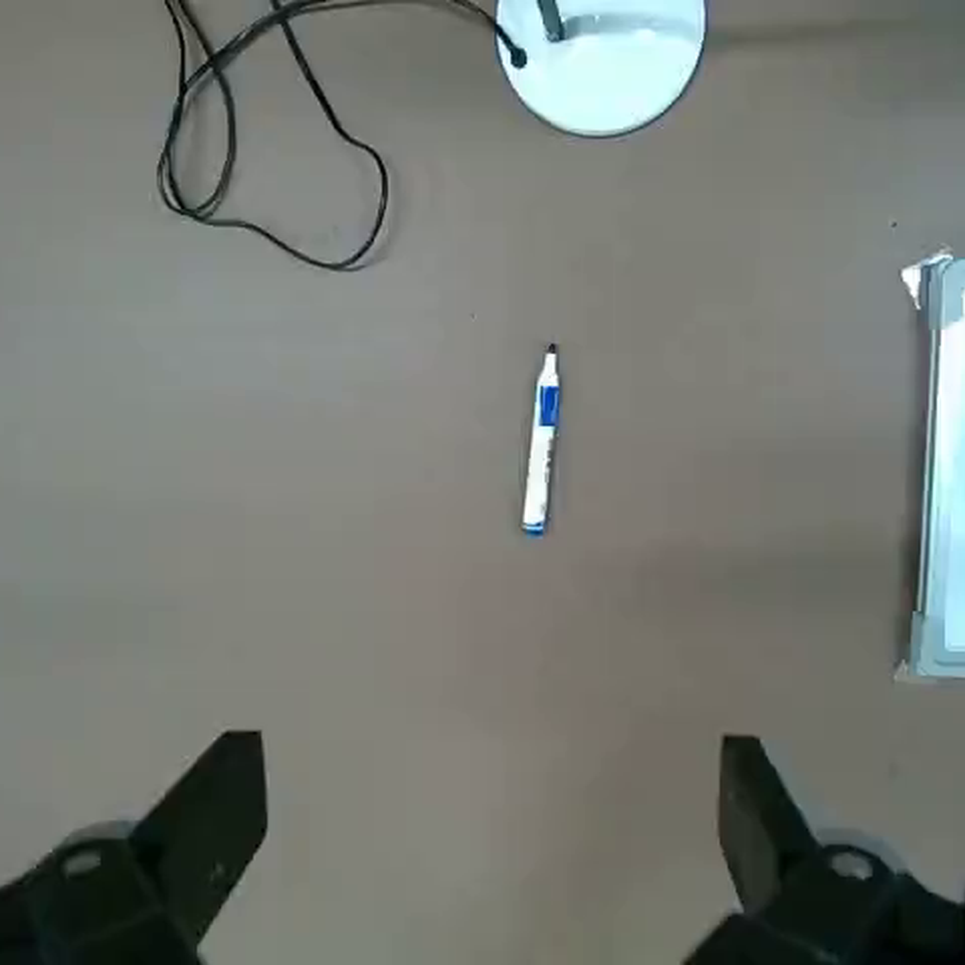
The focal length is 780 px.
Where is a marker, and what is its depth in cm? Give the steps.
Pixel: (545, 391)
Edges: (532, 535), (553, 343)
Size in the image = sqrt((553 - 532)^2 + (535 - 343)^2) = 193 px
Actual size ≈ 13.8 cm
Distance from the camera = focal length * actual size / size in the image = 780 * 13.8 / 193 = 55.8 cm
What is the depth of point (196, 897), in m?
0.113
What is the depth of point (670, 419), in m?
0.562
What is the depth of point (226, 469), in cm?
58.1
